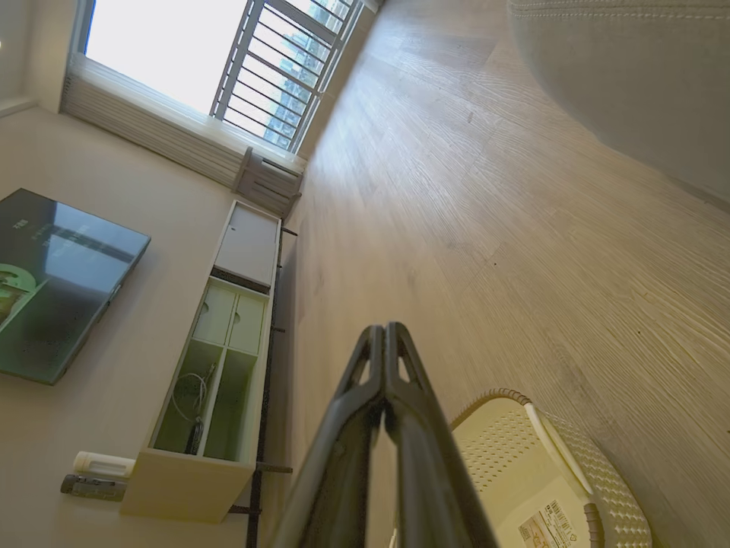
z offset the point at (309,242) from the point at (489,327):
1.73m.
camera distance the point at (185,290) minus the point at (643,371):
1.92m.
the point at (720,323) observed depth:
0.40m.
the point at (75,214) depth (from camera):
2.30m.
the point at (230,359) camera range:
1.70m.
